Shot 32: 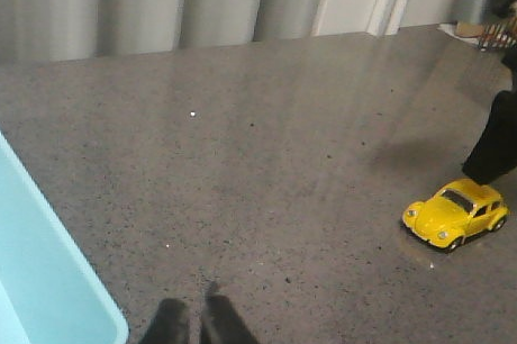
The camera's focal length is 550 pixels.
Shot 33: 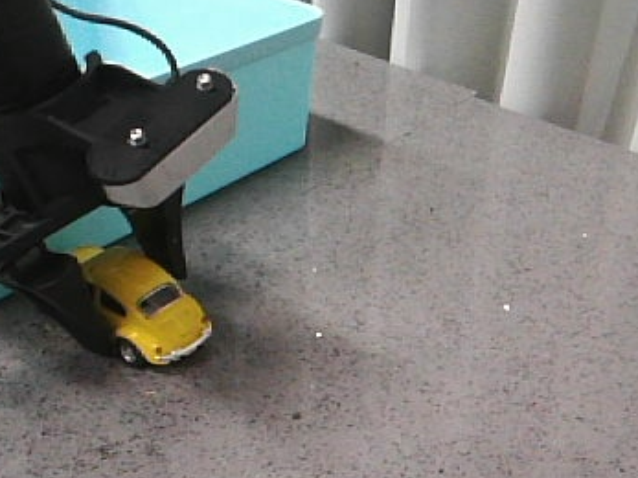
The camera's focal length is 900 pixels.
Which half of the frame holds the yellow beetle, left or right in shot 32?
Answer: Right.
